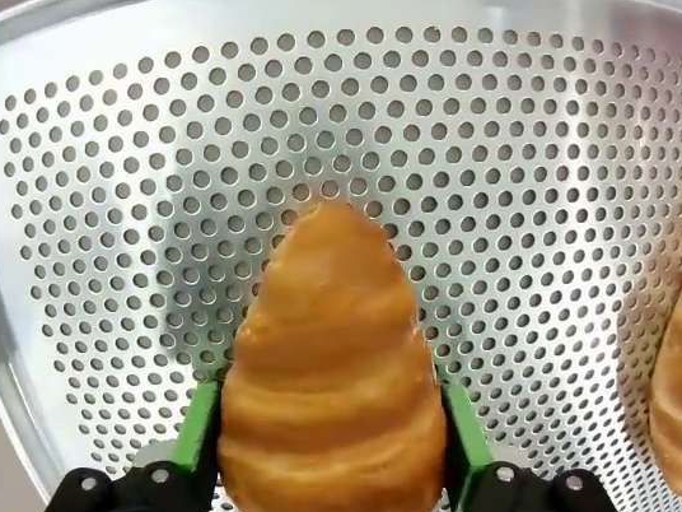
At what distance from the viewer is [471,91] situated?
0.125 metres

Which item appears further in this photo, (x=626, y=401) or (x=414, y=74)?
(x=626, y=401)

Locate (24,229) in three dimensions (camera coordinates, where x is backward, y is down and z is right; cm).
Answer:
(-12.5, -0.9, -10.3)

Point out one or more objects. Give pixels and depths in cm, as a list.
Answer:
- croissant (337, 392): 10.1 cm

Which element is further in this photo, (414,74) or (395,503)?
(414,74)

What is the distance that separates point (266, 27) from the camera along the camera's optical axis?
4.55 inches

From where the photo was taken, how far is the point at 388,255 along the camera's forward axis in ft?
0.356

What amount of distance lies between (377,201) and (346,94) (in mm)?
32

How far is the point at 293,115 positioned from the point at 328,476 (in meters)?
0.094

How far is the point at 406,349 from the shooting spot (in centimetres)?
10.8

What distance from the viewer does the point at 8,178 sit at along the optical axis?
0.120 m

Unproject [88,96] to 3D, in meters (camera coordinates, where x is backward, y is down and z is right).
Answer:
(-0.116, -0.048, -0.074)

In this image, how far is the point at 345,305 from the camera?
103mm

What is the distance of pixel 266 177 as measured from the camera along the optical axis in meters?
0.128

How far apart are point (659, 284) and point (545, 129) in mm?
81

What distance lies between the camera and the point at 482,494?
8.8cm

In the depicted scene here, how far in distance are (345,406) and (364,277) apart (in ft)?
0.098
